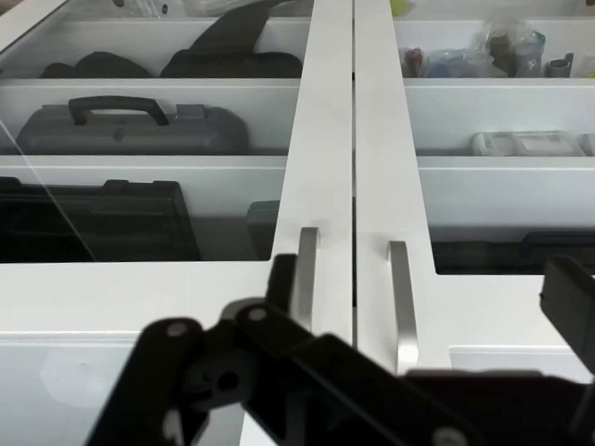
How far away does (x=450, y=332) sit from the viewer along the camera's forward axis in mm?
309

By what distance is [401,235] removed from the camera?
0.387 metres

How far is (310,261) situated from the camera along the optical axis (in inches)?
12.64

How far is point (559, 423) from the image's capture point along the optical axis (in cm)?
7.9

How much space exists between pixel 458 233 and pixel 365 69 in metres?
0.256

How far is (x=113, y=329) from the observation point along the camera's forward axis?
1.076ft

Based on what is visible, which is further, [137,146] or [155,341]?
[137,146]

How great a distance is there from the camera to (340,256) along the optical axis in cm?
36.4

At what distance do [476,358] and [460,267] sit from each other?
11.54 inches

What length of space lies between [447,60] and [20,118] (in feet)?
2.467

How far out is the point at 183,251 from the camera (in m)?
0.617

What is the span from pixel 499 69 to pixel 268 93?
0.443 m

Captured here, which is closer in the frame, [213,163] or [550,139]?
[213,163]

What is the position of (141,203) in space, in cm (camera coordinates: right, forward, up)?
(-18.6, 56.6, 2.4)

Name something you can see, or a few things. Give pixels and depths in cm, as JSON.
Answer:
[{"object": "handle", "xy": [307, 272], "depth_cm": 31.4}]

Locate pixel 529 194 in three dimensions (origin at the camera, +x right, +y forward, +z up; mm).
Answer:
(289, 543, 36)

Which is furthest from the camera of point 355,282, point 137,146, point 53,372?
point 137,146

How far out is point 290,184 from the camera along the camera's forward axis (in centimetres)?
43.2
